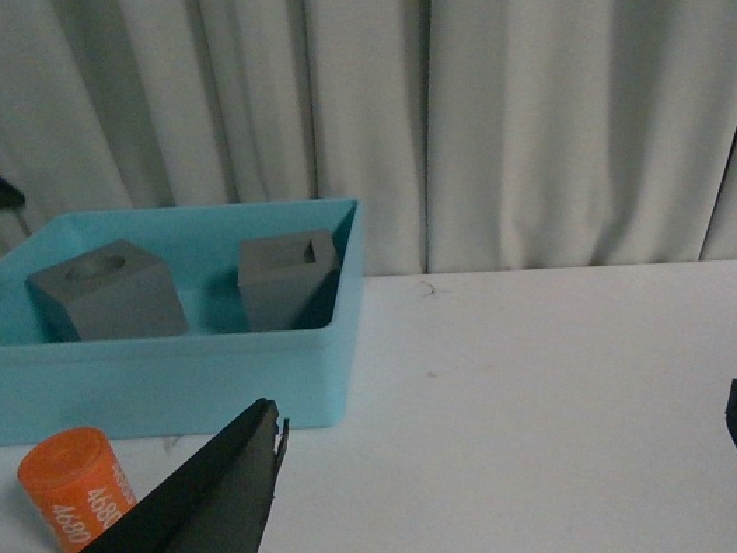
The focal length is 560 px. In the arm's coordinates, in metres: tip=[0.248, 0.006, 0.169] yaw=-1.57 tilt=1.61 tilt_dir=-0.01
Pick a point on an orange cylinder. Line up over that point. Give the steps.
Orange cylinder: pixel (73, 478)
Where the gripper would land: below the picture
Error right in the picture ≈ -0.221 m
Error up in the picture ≈ 0.149 m
Picture right, in the arm's axes = (cos(yaw), sin(yaw)) = (cos(-1.57), sin(-1.57)) = (0.001, -1.000)
Picture up, in the arm's axes = (-sin(yaw), cos(yaw)) = (1.000, 0.001)
Move = error right · picture right + error up · picture up = -0.221 · (0.001, -1.000) + 0.149 · (1.000, 0.001) = (0.149, 0.221) m
Goal = tip + move = (0.248, 0.006) + (0.149, 0.221) = (0.397, 0.227) m
Length of the move = √(0.149² + 0.221²) = 0.267 m
Already lined up (within 0.02 m)? 0.267 ≥ 0.02, so no
